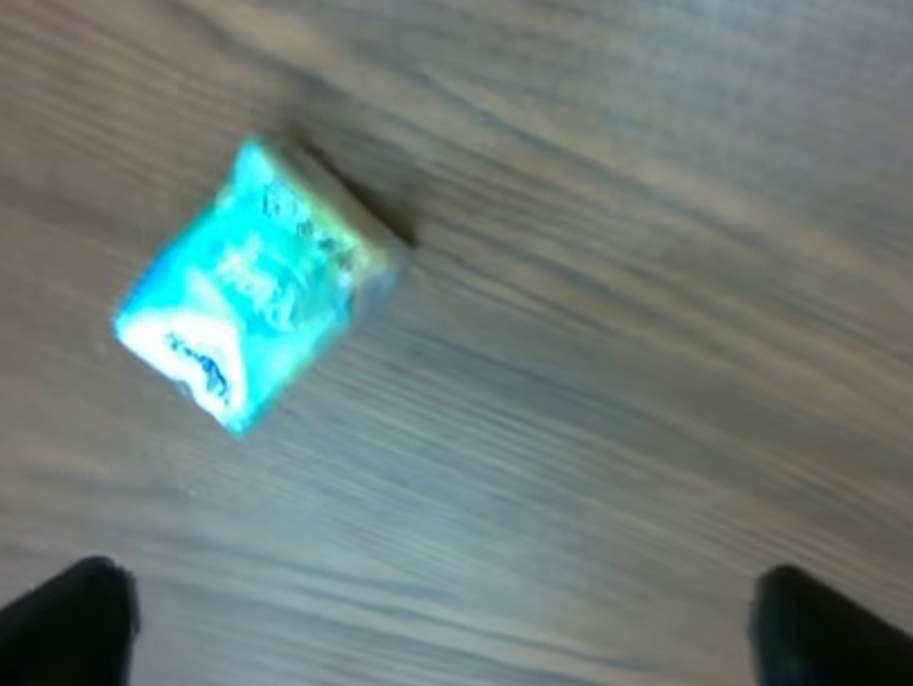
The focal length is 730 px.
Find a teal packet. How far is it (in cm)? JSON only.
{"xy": [277, 268], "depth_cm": 19.2}
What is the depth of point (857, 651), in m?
0.069
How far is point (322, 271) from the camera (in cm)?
19.1
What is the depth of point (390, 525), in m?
0.251
